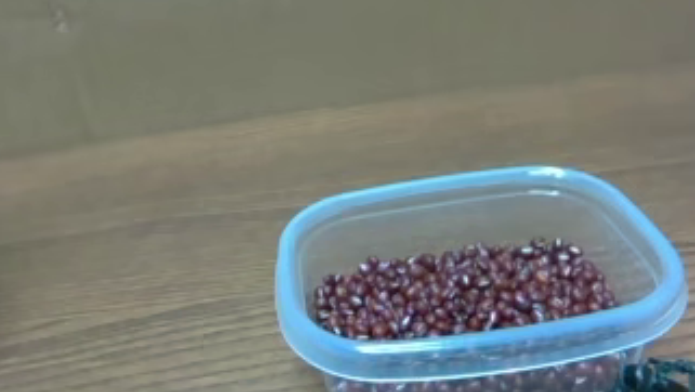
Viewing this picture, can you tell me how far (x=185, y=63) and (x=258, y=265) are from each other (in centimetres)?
24.3

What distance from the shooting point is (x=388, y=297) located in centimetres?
33.5

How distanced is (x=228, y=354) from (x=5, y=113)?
0.37 meters

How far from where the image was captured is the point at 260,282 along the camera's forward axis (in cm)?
42.3

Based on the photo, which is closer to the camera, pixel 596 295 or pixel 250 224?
pixel 596 295

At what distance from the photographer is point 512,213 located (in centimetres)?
36.3

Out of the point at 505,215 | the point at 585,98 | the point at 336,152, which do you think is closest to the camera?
the point at 505,215

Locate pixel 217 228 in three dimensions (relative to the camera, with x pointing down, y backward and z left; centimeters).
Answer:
(2.2, -47.8, 9.0)

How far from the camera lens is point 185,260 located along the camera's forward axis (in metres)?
0.45

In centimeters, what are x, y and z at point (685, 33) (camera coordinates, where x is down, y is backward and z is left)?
(-14.3, -64.1, -29.3)

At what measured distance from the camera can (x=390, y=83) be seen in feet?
2.07

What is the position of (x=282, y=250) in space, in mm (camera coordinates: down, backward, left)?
(24, -318, 30)

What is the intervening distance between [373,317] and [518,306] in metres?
0.06

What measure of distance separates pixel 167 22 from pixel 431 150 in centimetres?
24.6

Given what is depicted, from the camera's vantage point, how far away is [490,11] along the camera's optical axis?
1.999 ft

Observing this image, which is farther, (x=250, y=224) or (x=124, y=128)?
(x=124, y=128)

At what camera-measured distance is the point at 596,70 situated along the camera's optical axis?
25.47 inches

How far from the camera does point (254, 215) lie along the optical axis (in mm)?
487

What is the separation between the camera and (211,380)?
0.36 meters

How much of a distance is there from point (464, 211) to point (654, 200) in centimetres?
16.2

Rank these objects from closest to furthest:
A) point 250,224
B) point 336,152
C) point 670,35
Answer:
point 250,224 → point 336,152 → point 670,35

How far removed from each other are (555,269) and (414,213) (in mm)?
70
